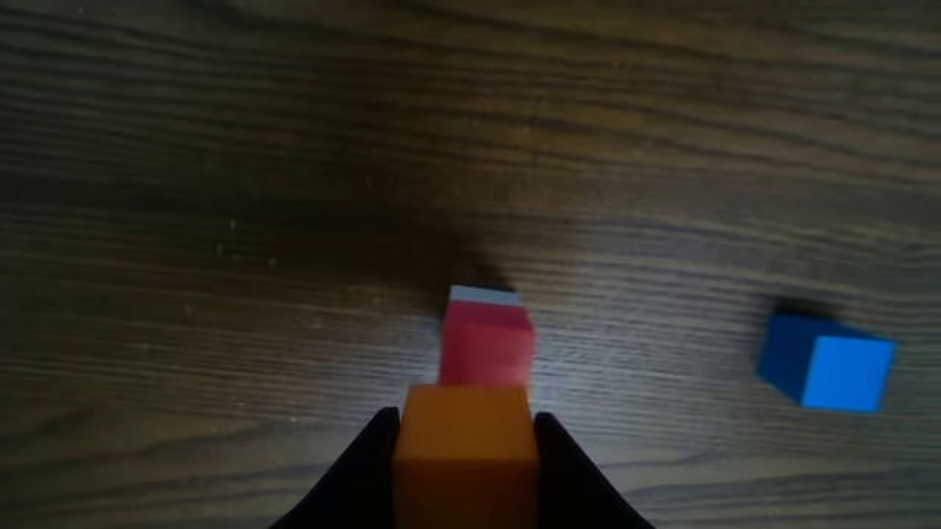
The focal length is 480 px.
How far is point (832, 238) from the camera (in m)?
0.179
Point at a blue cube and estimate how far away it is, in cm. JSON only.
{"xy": [827, 366], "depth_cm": 16.0}
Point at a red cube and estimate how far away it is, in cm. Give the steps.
Location: (488, 343)
Endpoints: (442, 334), (536, 342)
Apparent span = sqrt((536 - 442)^2 + (342 - 334)^2) = 94 px
Physical span: about 2.6 cm
Distance = focal length * physical span / apparent span = 480 * 2.6 / 94 = 13.3 cm
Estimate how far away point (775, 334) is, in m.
0.180
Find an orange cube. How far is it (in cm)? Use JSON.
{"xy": [463, 451], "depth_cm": 8.1}
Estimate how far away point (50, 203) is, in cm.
17.8
